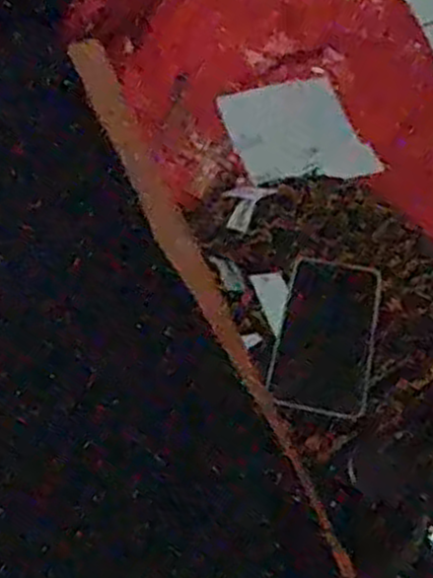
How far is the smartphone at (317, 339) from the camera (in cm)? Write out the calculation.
Opposite edges: (338, 263), (312, 412)
Physical span across the view ≈ 12.4 cm
Apparent span = sqrt((338 - 312)^2 + (412 - 263)^2) = 151 px
Focal length ≈ 780 px
Distance from the camera = focal length * physical span / apparent span = 780 * 12.4 / 151 = 64.1 cm
